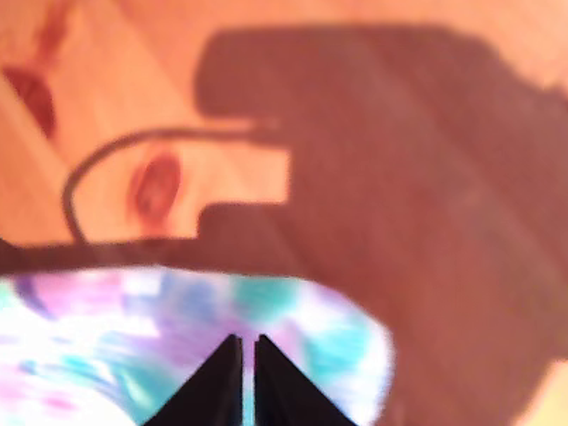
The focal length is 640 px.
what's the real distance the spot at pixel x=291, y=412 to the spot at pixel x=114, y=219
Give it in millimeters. 134 mm
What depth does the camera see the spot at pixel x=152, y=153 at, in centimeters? 21.4 cm
